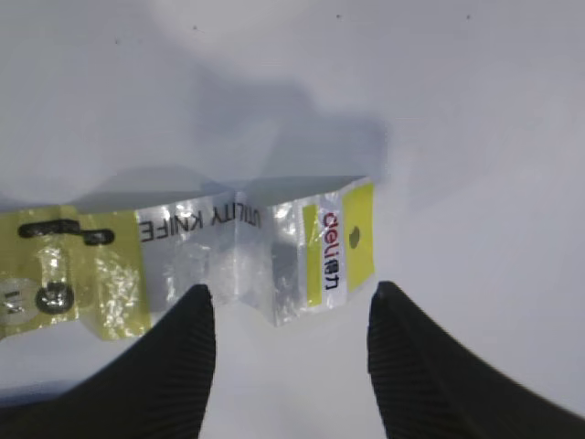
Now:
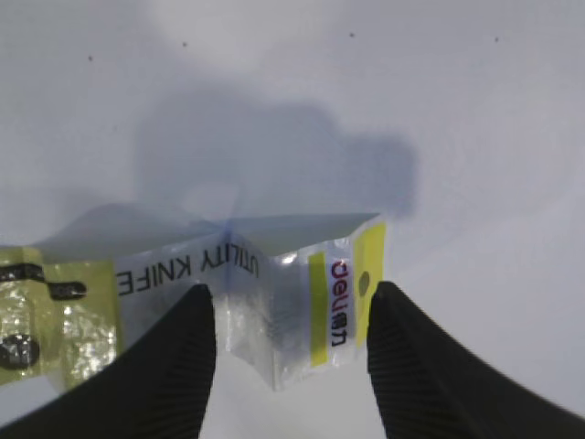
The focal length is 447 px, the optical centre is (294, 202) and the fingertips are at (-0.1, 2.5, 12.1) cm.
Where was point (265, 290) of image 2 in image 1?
[267, 240]
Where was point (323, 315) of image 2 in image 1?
[316, 261]
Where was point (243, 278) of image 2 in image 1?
[248, 230]
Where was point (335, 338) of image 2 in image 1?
[329, 282]
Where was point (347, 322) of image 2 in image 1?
[339, 268]
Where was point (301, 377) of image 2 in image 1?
[298, 315]
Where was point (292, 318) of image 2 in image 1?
[290, 267]
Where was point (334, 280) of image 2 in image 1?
[325, 229]
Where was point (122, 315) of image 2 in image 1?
[144, 258]
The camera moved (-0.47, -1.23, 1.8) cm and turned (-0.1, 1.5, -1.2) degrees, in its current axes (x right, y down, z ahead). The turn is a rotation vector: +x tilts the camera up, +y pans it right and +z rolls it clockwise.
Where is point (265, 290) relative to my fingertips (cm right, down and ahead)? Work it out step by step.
Same point in image 1: (267, 240)
Lens distortion: small
With the camera's turn undone = (267, 240) rotated by (0.1, -1.5, 1.2) degrees = (254, 239)
Disparity in y = 239 - 290 = -51 px
Pixels from centre = 239 - 202 = 37 px
Depth = (focal length · move down - pixels from centre · move ahead) / disparity = (447 · (-1.23) - 37 · 1.8) / (-51) = (-549.81 - 66.6) / (-51) = -616.41 / (-51) = 12.1 cm
Right of the camera = (x - centre x) · depth / focal length = (265 - 294) · 12.1 / 447 = -0.8 cm
Down from the camera = (y - centre y) · depth / focal length = (290 - 202) · 12.1 / 447 = 2.4 cm
From the fingertips = (right, down, depth) - fingertips = (-0.8, 2.4, 12.1) - (-0.1, 2.5, 12.1) = (-0.7, -0.1, 0.0) cm
Between the fingers? yes
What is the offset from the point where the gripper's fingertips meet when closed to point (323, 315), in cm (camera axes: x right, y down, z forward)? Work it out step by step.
Same point in image 1: (316, 261)
Lens distortion: small
With the camera's turn undone = (316, 261) rotated by (0.1, -1.5, 1.2) degrees = (303, 260)
Disparity in y = 260 - 315 = -55 px
Pixels from centre = 260 - 202 = 58 px
Depth = (focal length · move down - pixels from centre · move ahead) / disparity = (447 · (-1.23) - 58 · 1.8) / (-55) = (-549.81 - 104.4) / (-55) = -654.21 / (-55) = 11.9 cm
Right of the camera = (x - centre x) · depth / focal length = (323 - 294) · 11.9 / 447 = 0.8 cm
Down from the camera = (y - centre y) · depth / focal length = (315 - 202) · 11.9 / 447 = 3.0 cm
From the fingertips = (right, down, depth) - fingertips = (0.8, 3.0, 11.9) - (-0.1, 2.5, 12.1) = (0.9, 0.5, -0.2) cm
Between the fingers? yes
